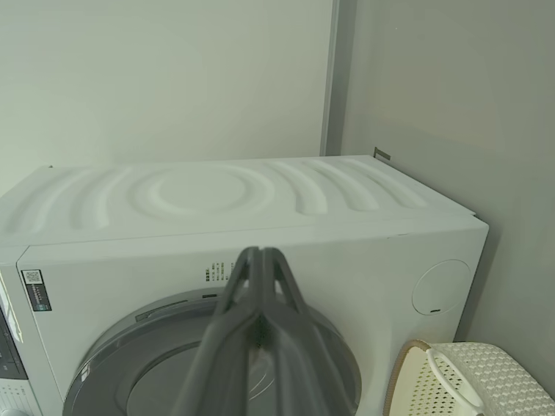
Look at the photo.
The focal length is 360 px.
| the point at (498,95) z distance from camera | 551 mm. |
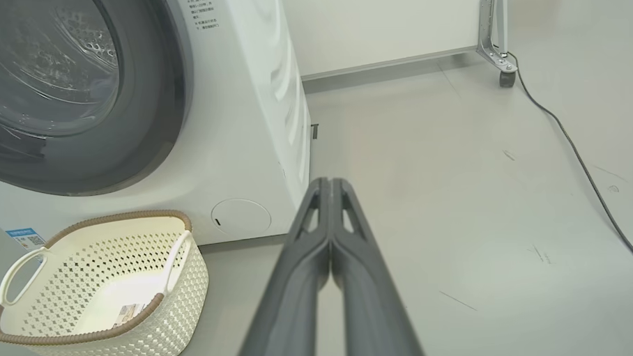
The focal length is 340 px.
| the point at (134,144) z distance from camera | 487 mm. |
